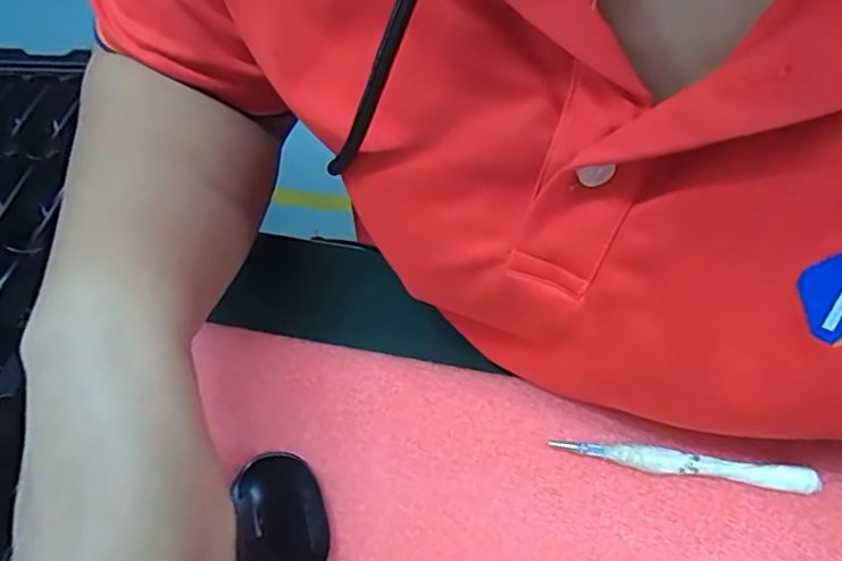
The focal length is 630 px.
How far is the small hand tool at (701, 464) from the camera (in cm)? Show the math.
Edge pixels: (548, 446), (822, 483)
True span across the line of sight ≈ 11.9 cm
Span in the image = √((822 - 548)² + (483 - 446)²) = 276 px
Depth = focal length · true span / span in the image = 630 · 11.9 / 276 = 27.2 cm
